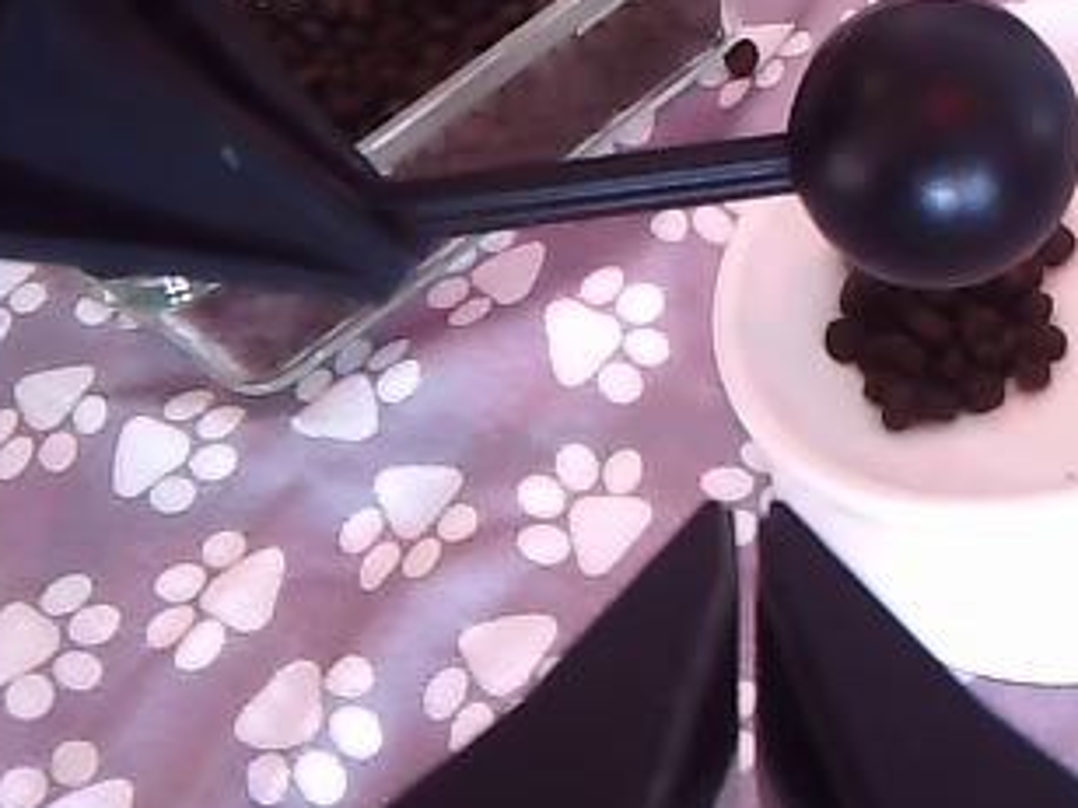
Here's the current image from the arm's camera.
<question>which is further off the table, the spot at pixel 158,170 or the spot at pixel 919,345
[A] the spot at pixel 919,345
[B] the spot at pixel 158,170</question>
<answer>[B]</answer>
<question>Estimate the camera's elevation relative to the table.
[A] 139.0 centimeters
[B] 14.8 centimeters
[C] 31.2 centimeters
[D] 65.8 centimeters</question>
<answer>[C]</answer>
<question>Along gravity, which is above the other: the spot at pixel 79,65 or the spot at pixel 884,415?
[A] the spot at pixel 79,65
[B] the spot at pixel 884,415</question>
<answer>[A]</answer>
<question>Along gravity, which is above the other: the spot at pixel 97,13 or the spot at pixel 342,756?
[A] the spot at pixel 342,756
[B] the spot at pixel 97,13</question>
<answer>[B]</answer>
